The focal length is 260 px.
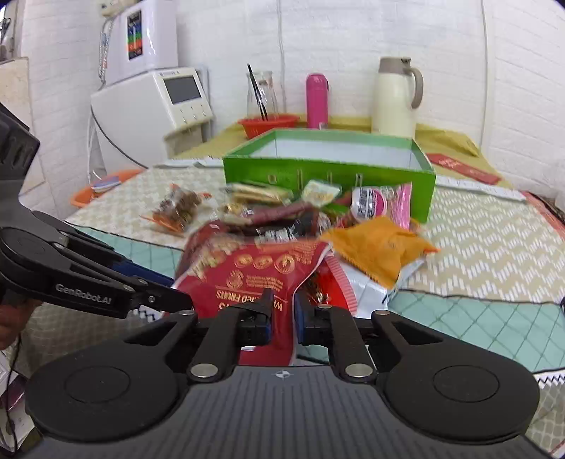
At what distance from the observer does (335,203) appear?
28.8 cm

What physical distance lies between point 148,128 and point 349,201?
762 millimetres

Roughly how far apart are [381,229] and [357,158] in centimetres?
31.9

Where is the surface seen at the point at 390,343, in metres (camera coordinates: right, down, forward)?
(0.031, 0.033, 0.067)

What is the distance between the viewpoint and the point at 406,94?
0.580 metres

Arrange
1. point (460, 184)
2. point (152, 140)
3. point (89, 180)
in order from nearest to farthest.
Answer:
point (460, 184), point (152, 140), point (89, 180)

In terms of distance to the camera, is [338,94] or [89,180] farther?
[89,180]

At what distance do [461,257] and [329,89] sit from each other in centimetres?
69.4

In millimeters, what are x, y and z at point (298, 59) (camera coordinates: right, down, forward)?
(51, -548, 721)

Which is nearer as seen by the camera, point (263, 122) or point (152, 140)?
point (263, 122)

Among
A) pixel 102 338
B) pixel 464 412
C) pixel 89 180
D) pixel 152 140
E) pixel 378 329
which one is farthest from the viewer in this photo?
pixel 89 180

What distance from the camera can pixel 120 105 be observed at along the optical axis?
732 mm

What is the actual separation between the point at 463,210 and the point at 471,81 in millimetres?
578

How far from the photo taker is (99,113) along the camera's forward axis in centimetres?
77.7

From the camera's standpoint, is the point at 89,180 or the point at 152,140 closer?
the point at 152,140

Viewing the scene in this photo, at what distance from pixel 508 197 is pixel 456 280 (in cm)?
32.7

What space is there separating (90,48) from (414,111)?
129.5cm

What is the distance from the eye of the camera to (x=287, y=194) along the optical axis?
12.14 inches

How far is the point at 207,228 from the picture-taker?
0.279m

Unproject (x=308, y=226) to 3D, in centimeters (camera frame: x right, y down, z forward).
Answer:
(2.5, -0.3, 26.1)

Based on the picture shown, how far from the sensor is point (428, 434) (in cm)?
3.3

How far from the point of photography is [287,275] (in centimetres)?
14.7

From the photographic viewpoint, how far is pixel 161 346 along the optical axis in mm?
63
